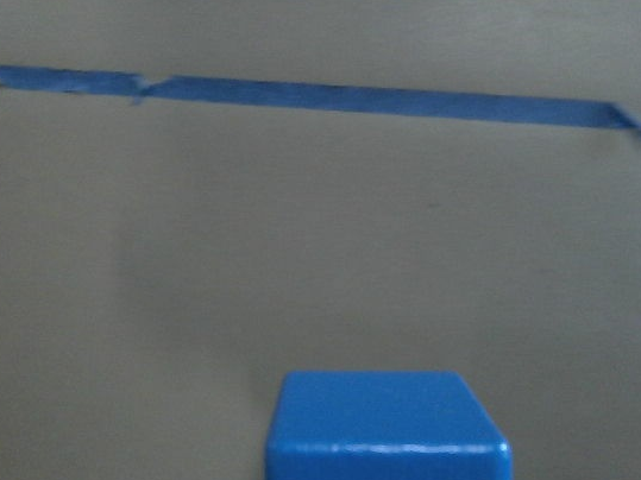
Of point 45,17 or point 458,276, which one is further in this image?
point 45,17

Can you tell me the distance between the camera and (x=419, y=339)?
20.7 centimetres

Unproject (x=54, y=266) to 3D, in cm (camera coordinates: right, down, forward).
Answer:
(-10.9, 1.1, 22.7)

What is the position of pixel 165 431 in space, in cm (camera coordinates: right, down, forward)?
(-6.1, 7.6, 21.8)

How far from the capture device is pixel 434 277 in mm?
207

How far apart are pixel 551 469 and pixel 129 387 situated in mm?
163

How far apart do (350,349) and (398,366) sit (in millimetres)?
19

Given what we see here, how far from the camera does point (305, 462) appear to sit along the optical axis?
0.104m

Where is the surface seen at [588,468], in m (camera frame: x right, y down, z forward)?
(0.096, 0.082, 0.197)

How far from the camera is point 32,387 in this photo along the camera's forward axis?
0.227 metres

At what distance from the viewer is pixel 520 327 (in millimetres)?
202

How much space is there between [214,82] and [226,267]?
0.246ft

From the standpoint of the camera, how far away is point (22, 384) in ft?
0.745

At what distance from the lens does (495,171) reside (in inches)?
8.08

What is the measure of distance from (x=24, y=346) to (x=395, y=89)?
0.599ft

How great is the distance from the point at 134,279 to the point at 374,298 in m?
0.096

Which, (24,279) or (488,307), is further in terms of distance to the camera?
(24,279)

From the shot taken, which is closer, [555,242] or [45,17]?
[555,242]

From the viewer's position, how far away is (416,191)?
0.686 ft

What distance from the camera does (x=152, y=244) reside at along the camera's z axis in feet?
0.729

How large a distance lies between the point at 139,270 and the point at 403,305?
106 millimetres
